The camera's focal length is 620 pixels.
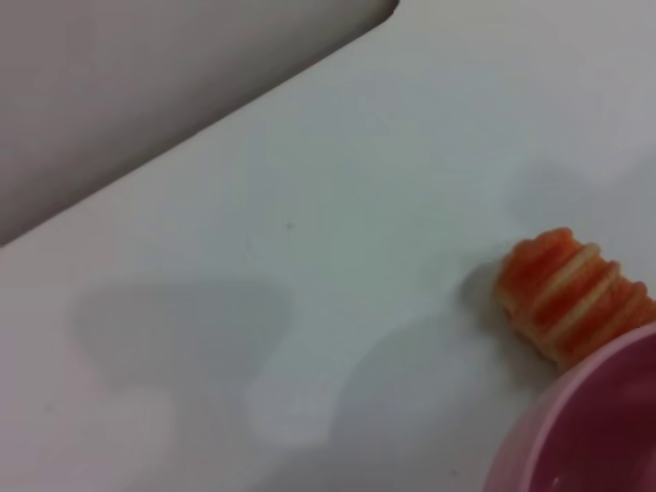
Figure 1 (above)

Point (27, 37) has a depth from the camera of 10.8 in.
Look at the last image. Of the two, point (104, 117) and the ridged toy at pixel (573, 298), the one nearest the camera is the ridged toy at pixel (573, 298).
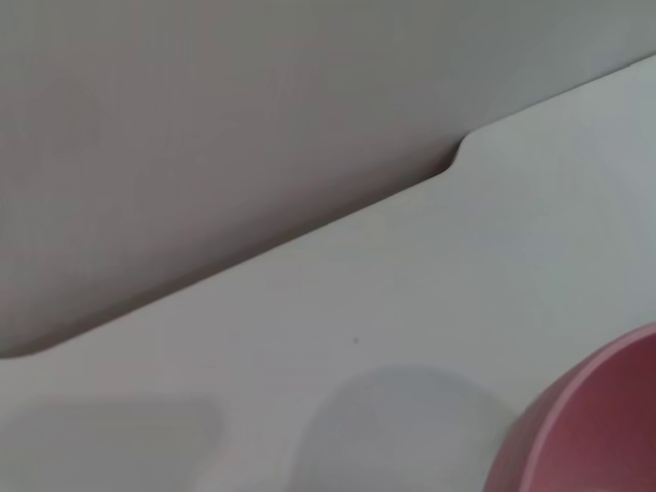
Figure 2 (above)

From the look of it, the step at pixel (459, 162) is 19.0 in from the camera.
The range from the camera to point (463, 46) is 16.1 in.
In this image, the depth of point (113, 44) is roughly 9.8 in.
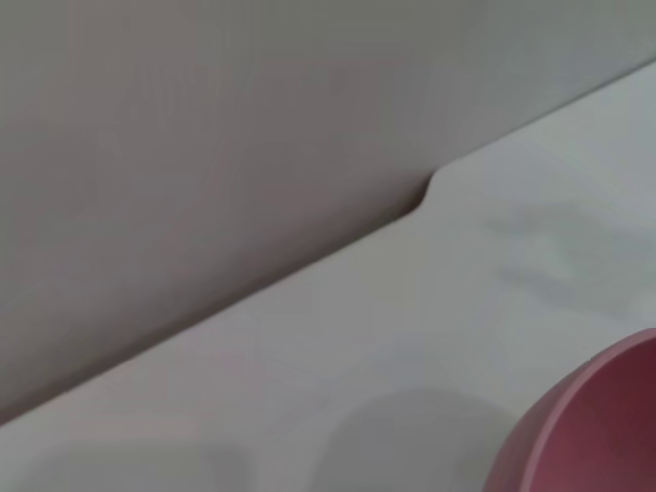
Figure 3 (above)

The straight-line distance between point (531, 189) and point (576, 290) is 4.0 in.
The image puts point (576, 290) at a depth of 16.4 in.
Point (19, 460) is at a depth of 11.9 in.
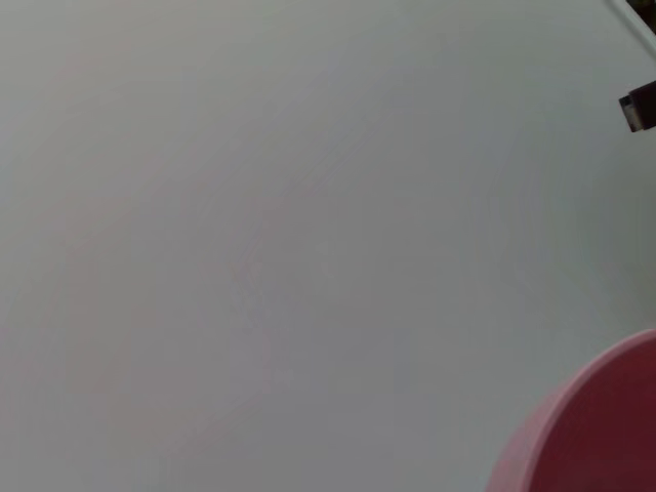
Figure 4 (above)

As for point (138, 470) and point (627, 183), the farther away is point (627, 183).
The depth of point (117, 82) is 19.1 in.
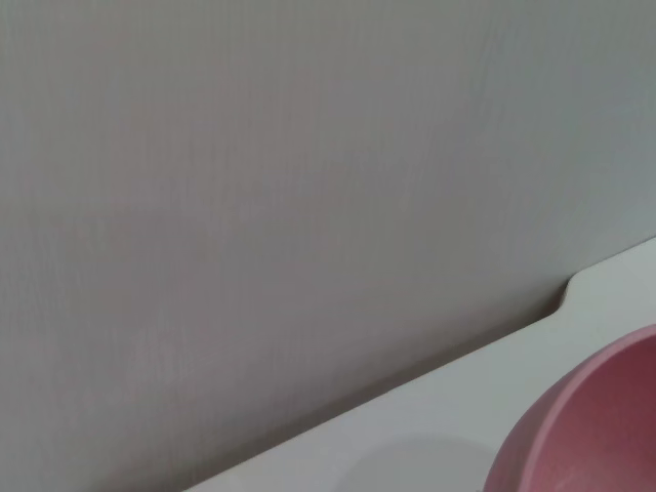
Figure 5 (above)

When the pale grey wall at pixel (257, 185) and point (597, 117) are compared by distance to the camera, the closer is the pale grey wall at pixel (257, 185).
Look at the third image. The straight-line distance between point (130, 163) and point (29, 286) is 3.0 in.
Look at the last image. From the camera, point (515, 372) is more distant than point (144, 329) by 5.4 in.
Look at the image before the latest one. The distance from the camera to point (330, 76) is 23.3 in.
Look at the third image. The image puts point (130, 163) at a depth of 11.3 in.
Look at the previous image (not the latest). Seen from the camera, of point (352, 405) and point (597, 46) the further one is point (597, 46).
